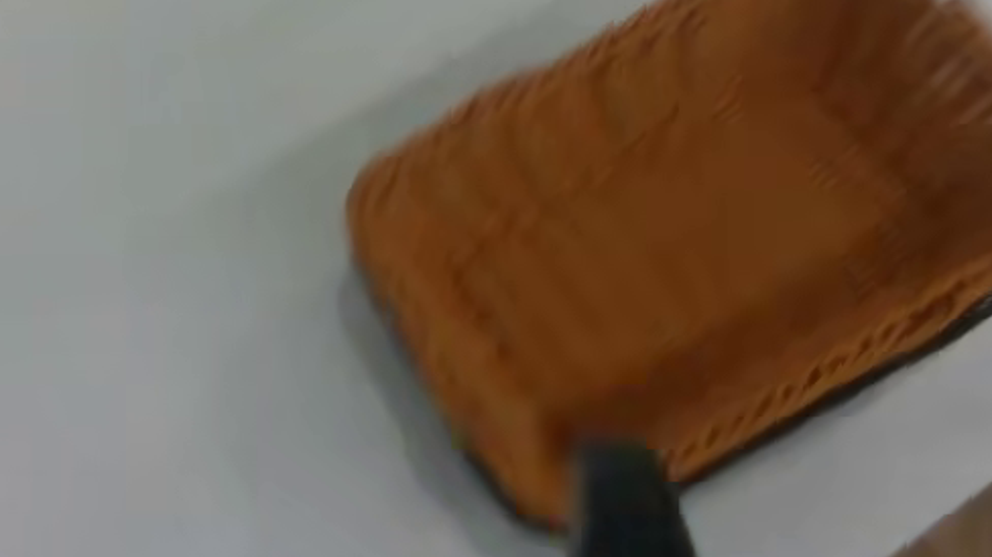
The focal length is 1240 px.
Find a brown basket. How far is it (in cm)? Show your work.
Location: (692, 224)
Opposite edges: (611, 27), (823, 395)
Apparent size = √((823 − 611)² + (395 − 27)²) = 425 px
Physical size ≈ 22.0 cm
Distance = focal length × physical size ÷ apparent size = 1240 × 22.0 ÷ 425 = 64.2 cm
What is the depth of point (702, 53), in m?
0.695
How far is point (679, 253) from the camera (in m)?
0.689
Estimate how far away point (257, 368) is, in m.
0.689
